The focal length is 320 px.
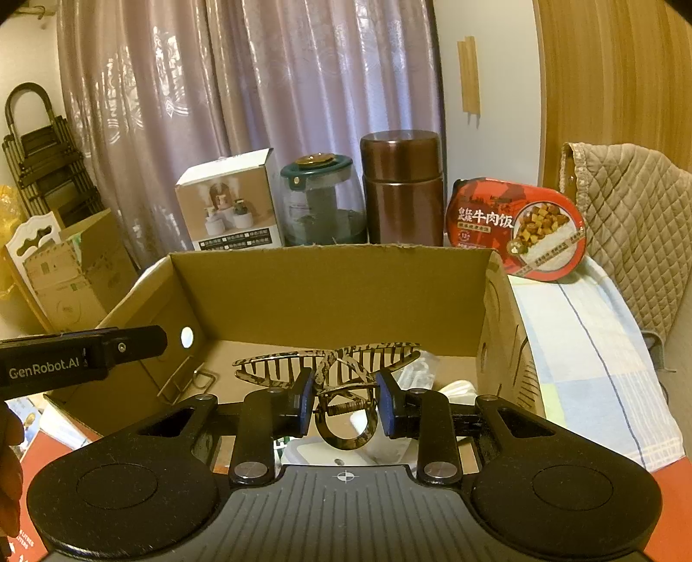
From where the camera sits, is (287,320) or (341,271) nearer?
(341,271)

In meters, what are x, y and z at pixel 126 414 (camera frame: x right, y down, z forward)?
(-0.210, 0.111, 0.246)

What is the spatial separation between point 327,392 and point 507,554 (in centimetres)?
9.6

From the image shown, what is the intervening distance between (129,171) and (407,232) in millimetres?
1551

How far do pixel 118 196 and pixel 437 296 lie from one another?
1.76 meters

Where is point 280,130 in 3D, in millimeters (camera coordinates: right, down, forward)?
(-264, -689, 1175)

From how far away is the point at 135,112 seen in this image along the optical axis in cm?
109.2

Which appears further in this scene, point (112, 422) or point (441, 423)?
point (112, 422)

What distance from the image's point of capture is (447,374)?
12.06 inches

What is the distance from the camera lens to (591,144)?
0.39 m

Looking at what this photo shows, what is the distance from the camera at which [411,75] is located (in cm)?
101.8

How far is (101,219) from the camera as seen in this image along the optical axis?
2.835 feet

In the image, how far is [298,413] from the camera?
0.298ft

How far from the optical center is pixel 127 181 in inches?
51.55

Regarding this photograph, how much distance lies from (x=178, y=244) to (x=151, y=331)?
1.62 m

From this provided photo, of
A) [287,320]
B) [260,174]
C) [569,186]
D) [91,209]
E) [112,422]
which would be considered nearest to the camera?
[112,422]

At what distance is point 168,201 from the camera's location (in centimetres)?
138.6

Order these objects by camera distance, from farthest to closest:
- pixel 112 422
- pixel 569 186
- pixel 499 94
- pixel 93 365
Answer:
pixel 499 94 → pixel 569 186 → pixel 112 422 → pixel 93 365

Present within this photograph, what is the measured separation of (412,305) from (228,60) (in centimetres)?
123.9

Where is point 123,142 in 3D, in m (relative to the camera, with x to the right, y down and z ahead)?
(-1.096, -0.780, 1.185)

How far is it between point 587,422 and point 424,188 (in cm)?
33.2

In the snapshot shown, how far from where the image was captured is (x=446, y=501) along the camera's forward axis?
48 millimetres
